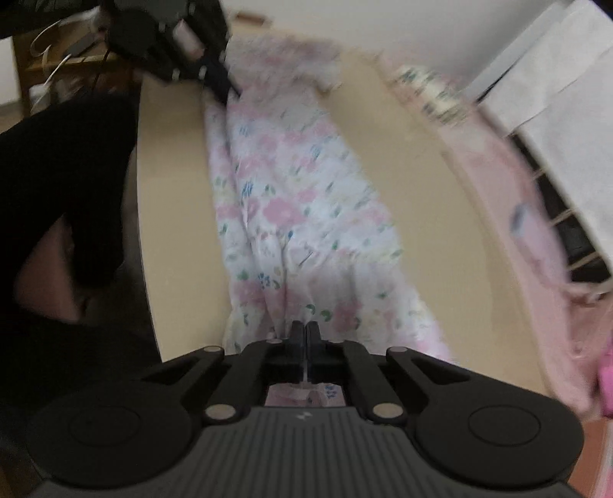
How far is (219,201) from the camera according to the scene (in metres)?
0.213

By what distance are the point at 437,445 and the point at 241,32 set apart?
575mm

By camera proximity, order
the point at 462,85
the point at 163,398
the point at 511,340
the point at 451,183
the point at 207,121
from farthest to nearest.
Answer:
1. the point at 462,85
2. the point at 451,183
3. the point at 511,340
4. the point at 207,121
5. the point at 163,398

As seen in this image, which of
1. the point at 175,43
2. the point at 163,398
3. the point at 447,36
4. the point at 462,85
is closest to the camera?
the point at 163,398

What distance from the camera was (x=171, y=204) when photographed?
197 mm

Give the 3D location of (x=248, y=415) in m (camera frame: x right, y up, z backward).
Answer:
(-0.012, -0.033, -0.054)

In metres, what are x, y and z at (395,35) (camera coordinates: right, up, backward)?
(0.215, 0.542, -0.502)

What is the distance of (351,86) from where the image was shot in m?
0.429

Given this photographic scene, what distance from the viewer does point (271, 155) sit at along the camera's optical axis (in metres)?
0.245

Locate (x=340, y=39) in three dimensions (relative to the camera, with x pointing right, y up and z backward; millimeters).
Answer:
(77, 491, -493)

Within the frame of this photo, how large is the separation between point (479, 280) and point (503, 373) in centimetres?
12.7

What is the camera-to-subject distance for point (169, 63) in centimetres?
18.2

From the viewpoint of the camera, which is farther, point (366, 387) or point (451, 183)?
point (451, 183)

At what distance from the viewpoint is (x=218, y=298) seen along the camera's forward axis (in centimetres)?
18.2

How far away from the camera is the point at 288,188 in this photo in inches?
9.28

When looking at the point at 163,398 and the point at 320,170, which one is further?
the point at 320,170

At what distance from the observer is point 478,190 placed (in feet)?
1.460

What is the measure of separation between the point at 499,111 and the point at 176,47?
2.430 ft

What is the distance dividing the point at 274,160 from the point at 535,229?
1.849 feet

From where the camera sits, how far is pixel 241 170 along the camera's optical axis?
21.8 centimetres

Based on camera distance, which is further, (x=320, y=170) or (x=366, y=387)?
(x=320, y=170)

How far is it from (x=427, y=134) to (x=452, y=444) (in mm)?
550

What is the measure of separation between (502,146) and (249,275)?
709 mm
